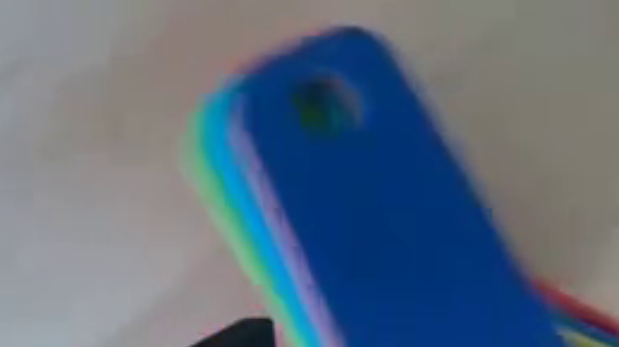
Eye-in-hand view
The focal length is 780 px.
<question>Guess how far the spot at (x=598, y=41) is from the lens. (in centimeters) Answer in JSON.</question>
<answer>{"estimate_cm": 19.1}</answer>
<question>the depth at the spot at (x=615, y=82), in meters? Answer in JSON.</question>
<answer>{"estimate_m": 0.195}</answer>
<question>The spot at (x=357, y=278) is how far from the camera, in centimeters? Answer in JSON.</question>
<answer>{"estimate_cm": 12.3}</answer>
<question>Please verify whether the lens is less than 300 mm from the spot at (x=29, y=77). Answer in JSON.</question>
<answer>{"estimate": true}</answer>
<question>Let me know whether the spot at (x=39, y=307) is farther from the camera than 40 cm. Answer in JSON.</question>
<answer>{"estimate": false}</answer>
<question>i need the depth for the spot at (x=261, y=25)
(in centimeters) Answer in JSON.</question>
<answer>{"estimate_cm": 17.5}</answer>
